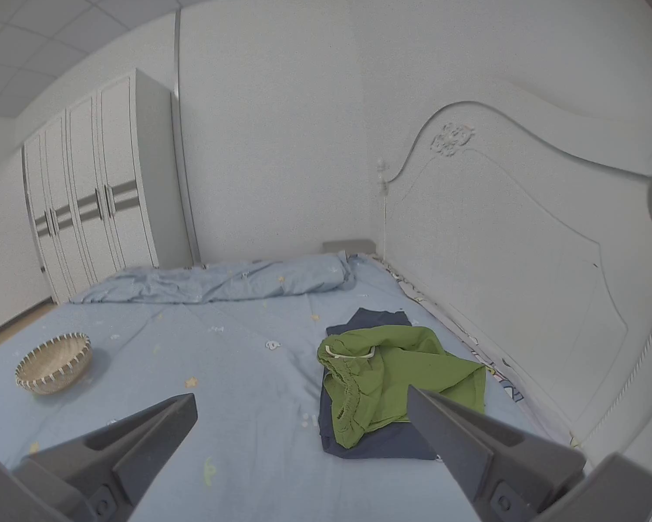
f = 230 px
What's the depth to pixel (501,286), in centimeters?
I'd estimate 46.1 centimeters.
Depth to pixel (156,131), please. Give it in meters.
Somewhere near 1.302 meters.
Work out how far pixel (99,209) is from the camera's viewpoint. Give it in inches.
I'd estimate 46.2 inches.
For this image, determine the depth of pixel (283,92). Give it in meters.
It's 1.586 meters away.
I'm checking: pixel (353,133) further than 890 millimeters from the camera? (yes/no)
yes
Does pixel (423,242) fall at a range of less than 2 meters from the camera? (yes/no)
yes
